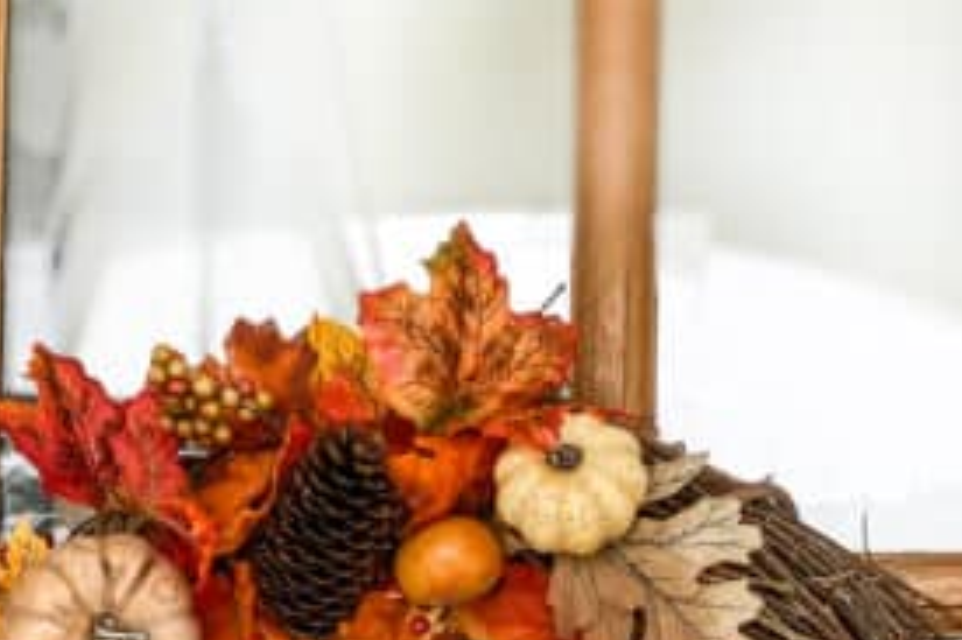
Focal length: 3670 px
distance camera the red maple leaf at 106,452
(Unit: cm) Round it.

157 cm

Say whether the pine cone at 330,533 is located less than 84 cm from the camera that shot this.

no

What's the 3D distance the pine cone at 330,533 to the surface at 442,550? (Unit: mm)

50 mm

